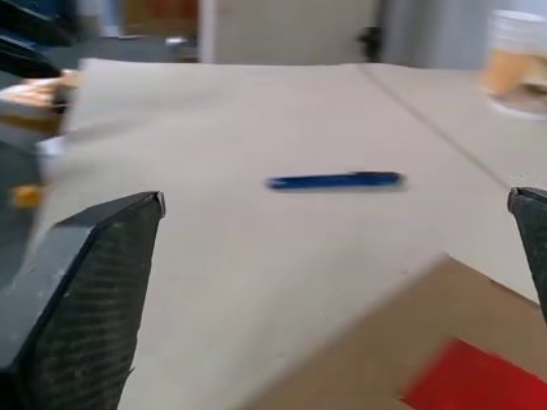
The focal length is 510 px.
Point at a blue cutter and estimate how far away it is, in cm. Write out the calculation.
Position in the image: (333, 179)
Edge pixels: (266, 184), (404, 178)
Apparent span = √((404 - 266)² + (184 - 178)²) = 138 px
True span ≈ 12.2 cm
Depth = focal length · true span / apparent span = 510 · 12.2 / 138 = 45.1 cm
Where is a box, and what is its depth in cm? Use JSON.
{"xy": [364, 402], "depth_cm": 17.8}
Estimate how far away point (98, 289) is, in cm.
7.2
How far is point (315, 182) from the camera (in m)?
0.427
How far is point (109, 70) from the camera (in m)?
0.654
